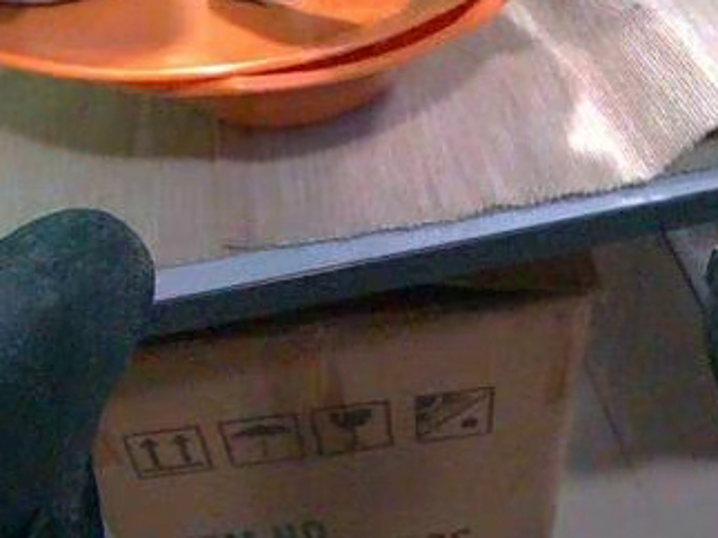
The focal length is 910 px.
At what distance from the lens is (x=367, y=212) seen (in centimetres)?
29.1

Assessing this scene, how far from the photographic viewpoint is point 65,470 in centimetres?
7.9

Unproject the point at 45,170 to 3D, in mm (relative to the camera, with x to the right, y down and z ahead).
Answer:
(-109, -34, 311)

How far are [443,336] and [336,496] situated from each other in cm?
17.5

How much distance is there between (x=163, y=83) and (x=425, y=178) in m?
0.094

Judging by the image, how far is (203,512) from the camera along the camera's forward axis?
606mm

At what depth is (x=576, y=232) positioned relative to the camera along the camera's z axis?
0.292m

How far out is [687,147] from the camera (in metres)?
0.291

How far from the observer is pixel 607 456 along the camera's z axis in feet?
2.962

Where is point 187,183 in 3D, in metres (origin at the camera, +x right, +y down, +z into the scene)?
(-0.058, -0.029, 0.304)

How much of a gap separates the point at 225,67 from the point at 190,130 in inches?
3.12

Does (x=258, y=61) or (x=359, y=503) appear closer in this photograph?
(x=258, y=61)

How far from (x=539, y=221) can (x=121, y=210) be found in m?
0.136

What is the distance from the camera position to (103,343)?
8.8cm

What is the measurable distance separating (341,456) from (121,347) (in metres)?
0.490

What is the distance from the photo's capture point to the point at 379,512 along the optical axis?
2.107 ft

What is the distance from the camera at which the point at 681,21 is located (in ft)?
1.118

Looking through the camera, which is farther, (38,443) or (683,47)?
(683,47)

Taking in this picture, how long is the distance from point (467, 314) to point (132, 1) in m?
0.268

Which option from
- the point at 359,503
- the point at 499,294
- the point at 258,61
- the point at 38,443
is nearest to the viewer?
the point at 38,443

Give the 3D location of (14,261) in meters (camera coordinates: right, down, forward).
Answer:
(-0.031, -0.001, 0.081)

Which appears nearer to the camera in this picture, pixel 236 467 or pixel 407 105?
pixel 407 105

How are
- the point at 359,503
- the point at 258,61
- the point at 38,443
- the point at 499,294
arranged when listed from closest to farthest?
the point at 38,443 → the point at 258,61 → the point at 499,294 → the point at 359,503
